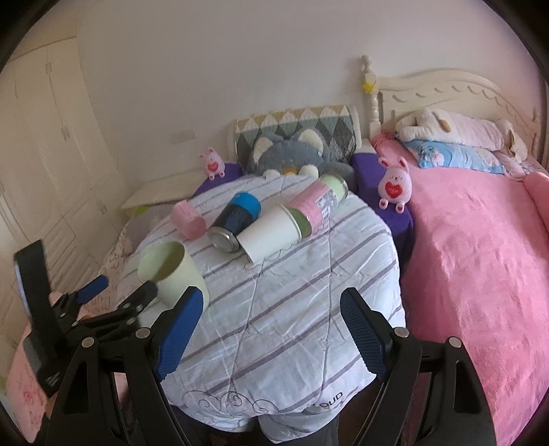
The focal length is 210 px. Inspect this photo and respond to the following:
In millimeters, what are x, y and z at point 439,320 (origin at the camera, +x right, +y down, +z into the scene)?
(401, 205, 354)

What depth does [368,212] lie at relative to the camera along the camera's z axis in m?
0.391

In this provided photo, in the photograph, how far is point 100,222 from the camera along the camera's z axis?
5.066 ft

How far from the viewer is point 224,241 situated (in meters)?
0.367

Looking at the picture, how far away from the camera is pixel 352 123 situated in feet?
3.131

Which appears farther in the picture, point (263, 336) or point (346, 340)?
point (263, 336)

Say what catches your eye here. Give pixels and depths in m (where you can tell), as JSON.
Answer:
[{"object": "pink canister", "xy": [319, 201], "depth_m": 0.352}, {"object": "pink bed", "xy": [480, 274]}]

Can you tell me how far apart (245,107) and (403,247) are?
1.188m

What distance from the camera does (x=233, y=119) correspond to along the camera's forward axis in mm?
1244

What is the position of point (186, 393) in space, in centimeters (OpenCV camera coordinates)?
(-11.1, 20.8, 20.3)

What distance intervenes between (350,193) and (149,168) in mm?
1847

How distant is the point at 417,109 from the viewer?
0.852 metres

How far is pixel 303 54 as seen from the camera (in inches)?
34.16

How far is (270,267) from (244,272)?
0.146 ft

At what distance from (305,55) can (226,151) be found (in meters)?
0.855

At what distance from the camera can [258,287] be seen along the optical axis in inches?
12.29

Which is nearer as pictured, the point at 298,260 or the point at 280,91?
the point at 298,260

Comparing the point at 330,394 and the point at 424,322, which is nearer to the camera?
the point at 330,394
